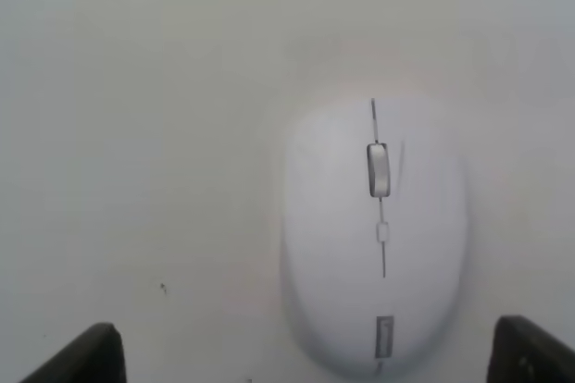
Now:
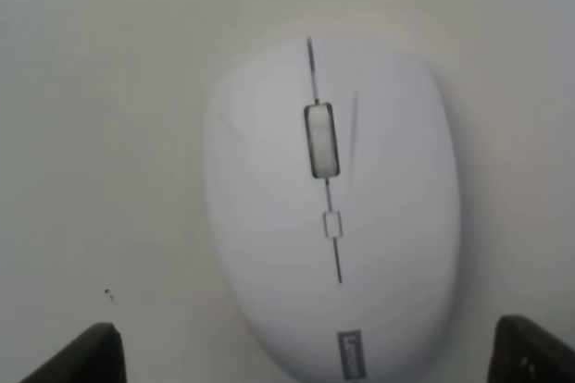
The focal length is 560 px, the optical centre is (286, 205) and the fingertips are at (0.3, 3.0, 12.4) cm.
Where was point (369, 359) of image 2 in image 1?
[396, 341]
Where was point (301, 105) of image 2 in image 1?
[365, 143]
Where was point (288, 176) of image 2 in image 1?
[352, 194]
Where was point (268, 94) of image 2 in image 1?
[340, 133]
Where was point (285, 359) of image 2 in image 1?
[325, 338]
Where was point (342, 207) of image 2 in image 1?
[390, 220]
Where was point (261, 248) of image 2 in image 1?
[325, 247]
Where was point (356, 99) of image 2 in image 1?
[404, 143]
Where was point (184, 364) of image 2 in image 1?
[217, 352]
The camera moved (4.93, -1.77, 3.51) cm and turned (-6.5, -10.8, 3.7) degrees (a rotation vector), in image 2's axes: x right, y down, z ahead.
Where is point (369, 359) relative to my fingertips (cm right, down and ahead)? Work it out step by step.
Same point in image 1: (396, 341)
Lens distortion: small
Without the rotation = (396, 341) rotated by (6.5, 10.8, -3.7) degrees = (515, 270)
Disparity in x = 515 - 369 = 146 px
Pixels from centre = 515 - 286 = 229 px
Depth = (focal length · move right - pixels from centre · move ahead) / disparity = (560 · 4.93 - 229 · 3.51) / 146 = (2760.8 - 803.79) / 146 = 1957.01 / 146 = 13.4 cm
Right of the camera = (x - centre x) · depth / focal length = (369 - 286) · 13.4 / 560 = 2.0 cm
Down from the camera = (y - centre y) · depth / focal length = (359 - 205) · 13.4 / 560 = 3.7 cm
Offset = (right, down, depth) - fingertips = (2.0, 3.7, 13.4) - (0.3, 3.0, 12.4) = (1.7, 0.7, 1.0) cm
If I closed now, would that point be between the fingertips? maybe
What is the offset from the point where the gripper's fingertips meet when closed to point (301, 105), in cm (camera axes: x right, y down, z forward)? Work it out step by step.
Same point in image 1: (365, 143)
Lens distortion: small
Without the rotation = (365, 143) rotated by (6.5, 10.8, -3.7) degrees = (473, 64)
Disparity in x = 473 - 301 = 172 px
Pixels from centre = 473 - 286 = 187 px
Depth = (focal length · move right - pixels from centre · move ahead) / disparity = (560 · 4.93 - 187 · 3.51) / 172 = (2760.8 - 656.37) / 172 = 2104.43 / 172 = 12.2 cm
Right of the camera = (x - centre x) · depth / focal length = (301 - 286) · 12.2 / 560 = 0.3 cm
Down from the camera = (y - centre y) · depth / focal length = (105 - 205) · 12.2 / 560 = -2.2 cm
Offset = (right, down, depth) - fingertips = (0.3, -2.2, 12.2) - (0.3, 3.0, 12.4) = (0.0, -5.2, -0.2) cm
If I closed now, would that point be between the fingertips? no
